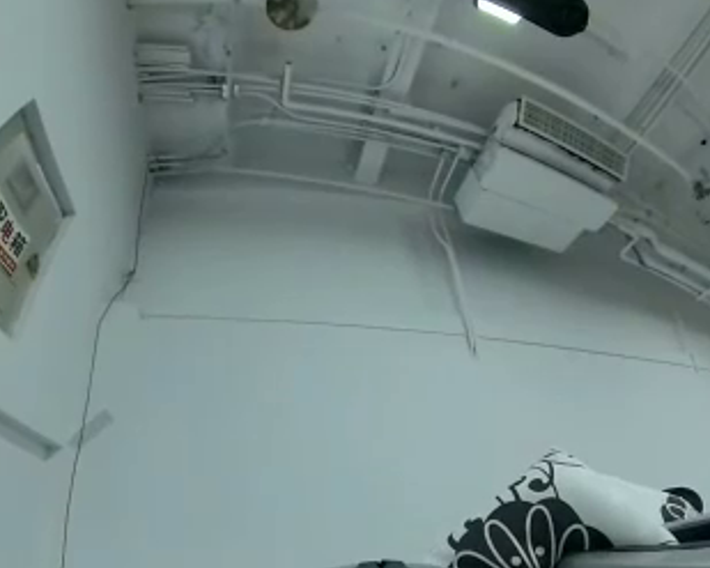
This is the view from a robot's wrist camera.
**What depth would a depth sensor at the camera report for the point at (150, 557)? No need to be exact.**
Roughly 0.8 meters

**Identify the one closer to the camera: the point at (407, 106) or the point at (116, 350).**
The point at (116, 350)

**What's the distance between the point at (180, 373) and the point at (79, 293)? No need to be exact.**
Roughly 0.5 meters

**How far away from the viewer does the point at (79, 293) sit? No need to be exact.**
Roughly 1.3 meters

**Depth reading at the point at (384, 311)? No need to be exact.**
Roughly 1.7 meters

